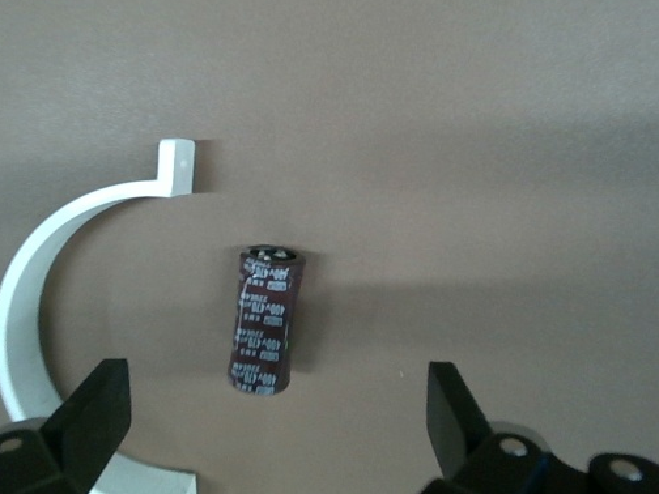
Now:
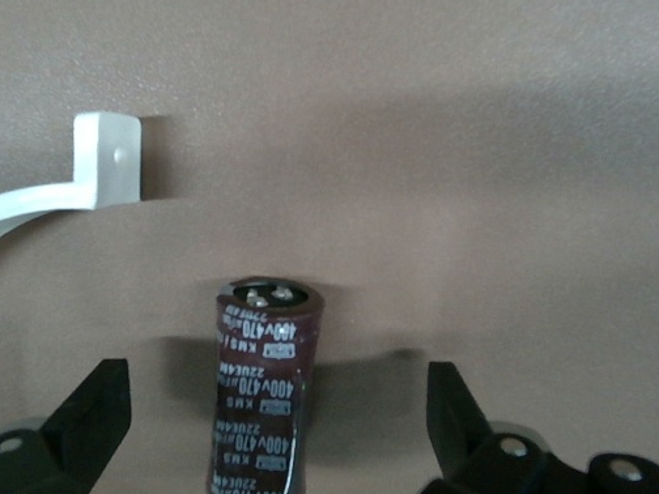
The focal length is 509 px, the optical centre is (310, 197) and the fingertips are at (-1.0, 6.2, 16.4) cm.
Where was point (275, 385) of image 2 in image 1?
[273, 307]
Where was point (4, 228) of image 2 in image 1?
[104, 207]
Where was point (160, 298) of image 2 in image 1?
[202, 255]
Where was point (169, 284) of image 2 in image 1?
[207, 247]
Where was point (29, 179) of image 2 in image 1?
[119, 177]
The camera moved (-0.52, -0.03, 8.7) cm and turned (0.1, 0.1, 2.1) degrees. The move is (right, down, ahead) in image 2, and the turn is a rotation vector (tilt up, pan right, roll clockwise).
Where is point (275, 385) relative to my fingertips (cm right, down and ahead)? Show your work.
Same point in image 1: (273, 307)
Lens distortion: small
Without the rotation = (273, 307) rotated by (-0.1, -0.1, -2.1) degrees = (276, 309)
Disparity in y = 309 − 385 = -76 px
Pixels from centre = 309 − 197 = 112 px
Depth = (focal length × move down − pixels from centre × move ahead) ÷ disparity = (509 × (-0.03) − 112 × 8.7) ÷ (-76) = (-15.27 − 974.4) ÷ (-76) = -989.67 ÷ (-76) = 13.0 cm
Right of the camera = (x − centre x) × depth ÷ focal length = (275 − 310) × 13.0 ÷ 509 = -0.9 cm
Down from the camera = (y − centre y) × depth ÷ focal length = (385 − 197) × 13.0 ÷ 509 = 4.8 cm
From the fingertips = (right, down, depth) − fingertips = (-0.9, 4.8, 13.0) − (-1.0, 6.2, 16.4) = (0.1, -1.4, -3.4) cm
Would the fingertips close on that exact spot? maybe
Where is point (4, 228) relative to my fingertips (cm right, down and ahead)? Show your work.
Same point in image 1: (104, 207)
Lens distortion: small
Without the rotation = (104, 207) rotated by (-0.1, -0.1, -2.1) degrees = (103, 215)
Disparity in x = 103 − 4 = 99 px
Pixels from centre = 103 − 310 = -207 px
Depth = (focal length × move right − pixels from centre × move ahead) ÷ disparity = (509 × (-0.52) − (-207) × 8.7) ÷ 99 = (-264.68 − (-1800.9)) ÷ 99 = 1536.22 ÷ 99 = 15.5 cm
Right of the camera = (x − centre x) × depth ÷ focal length = (4 − 310) × 15.5 ÷ 509 = -9.3 cm
Down from the camera = (y − centre y) × depth ÷ focal length = (228 − 197) × 15.5 ÷ 509 = 0.9 cm
From the fingertips = (right, down, depth) − fingertips = (-9.3, 0.9, 15.5) − (-1.0, 6.2, 16.4) = (-8.3, -5.3, -0.9) cm
Would the fingertips close on that exact spot? no
